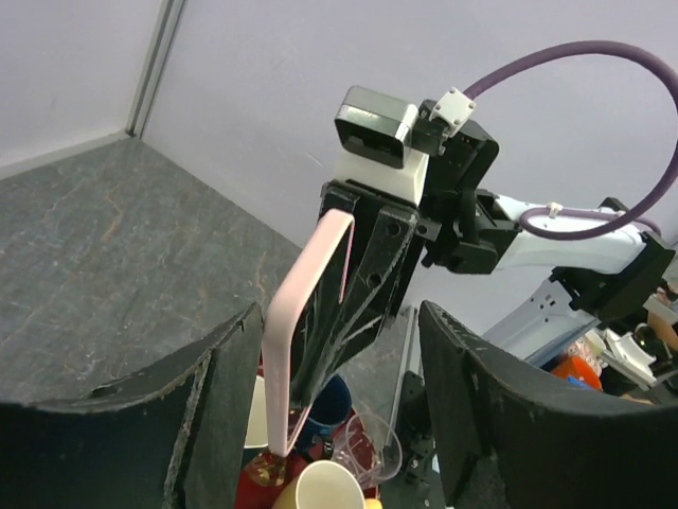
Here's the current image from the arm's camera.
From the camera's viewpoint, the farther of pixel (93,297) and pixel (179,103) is pixel (179,103).
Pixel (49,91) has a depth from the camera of sixty-four centimetres.
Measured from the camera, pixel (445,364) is eleven centimetres away.
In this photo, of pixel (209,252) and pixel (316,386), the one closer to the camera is pixel (316,386).
